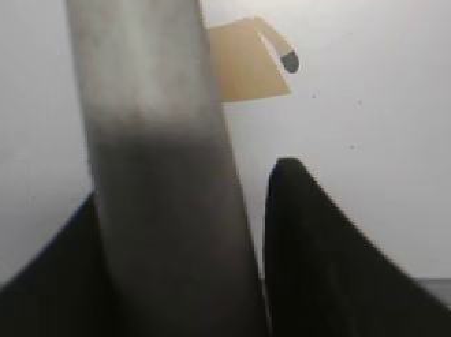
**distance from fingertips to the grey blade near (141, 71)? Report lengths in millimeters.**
about 45 mm

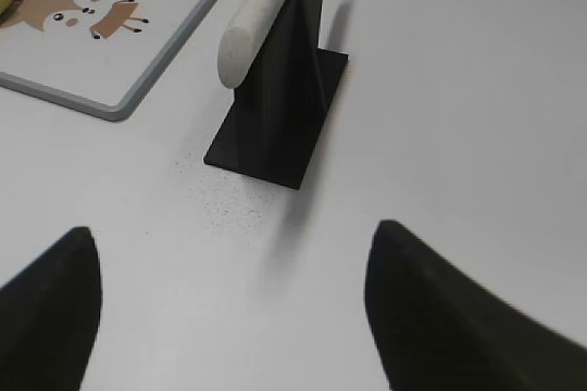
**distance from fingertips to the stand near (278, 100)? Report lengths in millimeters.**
about 271 mm

